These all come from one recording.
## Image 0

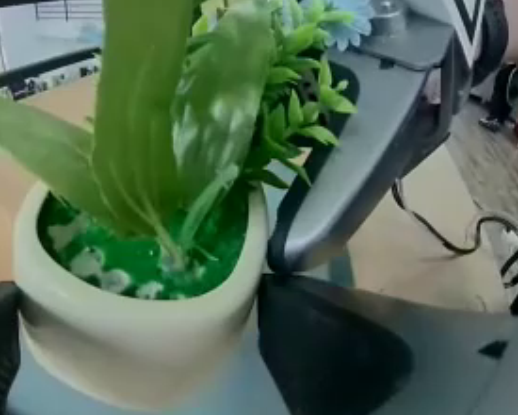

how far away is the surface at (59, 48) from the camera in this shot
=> around 218.0 inches
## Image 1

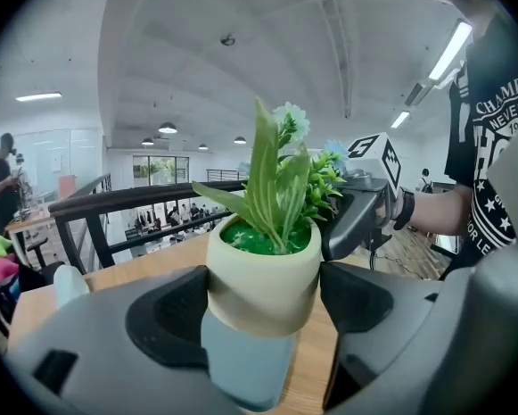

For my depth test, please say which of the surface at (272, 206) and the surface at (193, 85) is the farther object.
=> the surface at (193, 85)
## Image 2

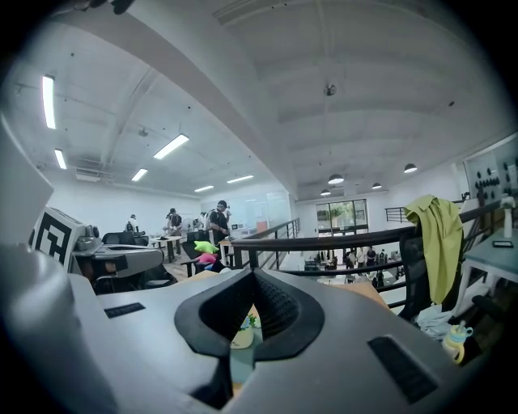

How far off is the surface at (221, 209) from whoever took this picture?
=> around 101.9 inches
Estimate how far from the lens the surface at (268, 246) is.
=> around 32.7 inches
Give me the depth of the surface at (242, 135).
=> around 52.1 inches
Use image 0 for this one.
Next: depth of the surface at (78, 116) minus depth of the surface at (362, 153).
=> around 11.6 inches
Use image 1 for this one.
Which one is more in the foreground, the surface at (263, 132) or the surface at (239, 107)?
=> the surface at (263, 132)
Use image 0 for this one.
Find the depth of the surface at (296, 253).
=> around 3.8 inches
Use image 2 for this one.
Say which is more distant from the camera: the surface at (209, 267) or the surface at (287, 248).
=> the surface at (209, 267)
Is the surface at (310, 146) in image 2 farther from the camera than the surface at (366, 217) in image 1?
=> yes
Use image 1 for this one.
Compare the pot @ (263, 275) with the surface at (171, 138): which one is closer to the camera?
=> the pot @ (263, 275)
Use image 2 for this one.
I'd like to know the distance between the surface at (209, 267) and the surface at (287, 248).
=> around 43.5 inches
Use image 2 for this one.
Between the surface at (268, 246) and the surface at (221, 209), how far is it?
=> around 77.4 inches
